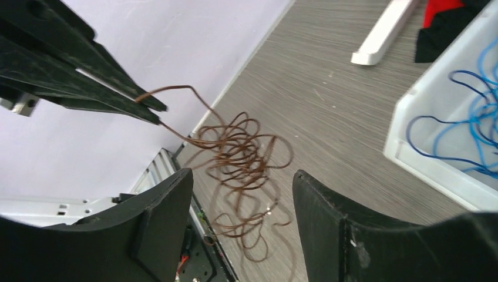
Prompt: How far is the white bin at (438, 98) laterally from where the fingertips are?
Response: right 7.7 inches

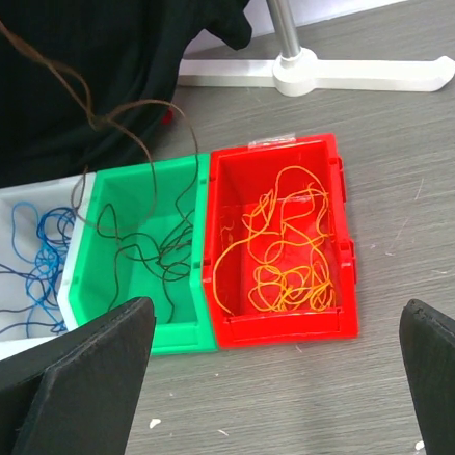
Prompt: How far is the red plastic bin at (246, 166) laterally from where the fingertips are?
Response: left 1.2 inches

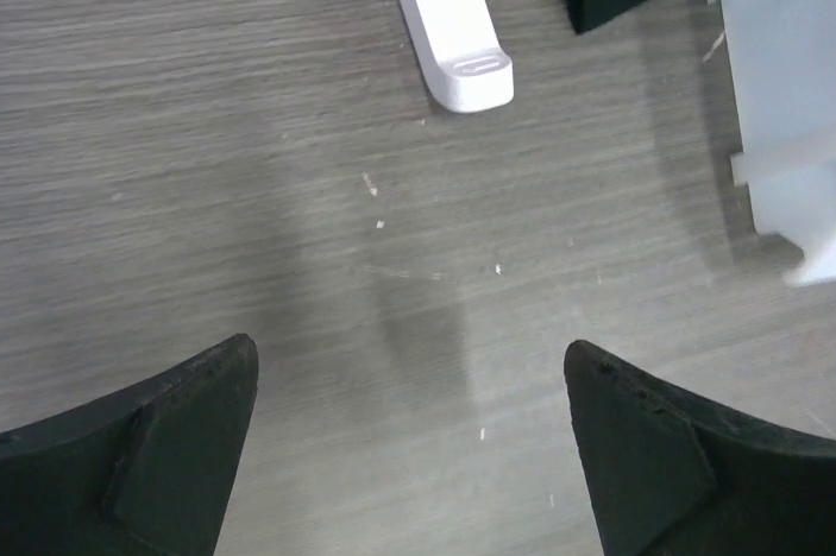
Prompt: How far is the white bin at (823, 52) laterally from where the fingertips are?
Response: right 6.3 inches

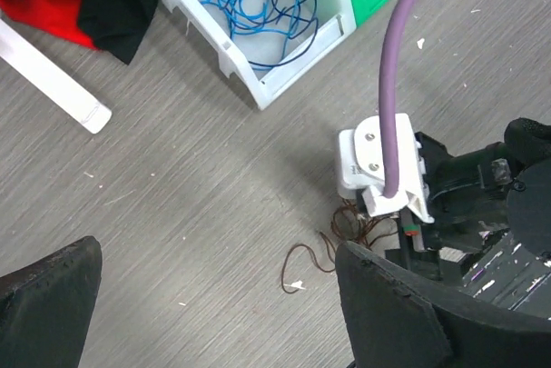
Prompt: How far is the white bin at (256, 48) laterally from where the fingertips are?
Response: right 1.4 inches

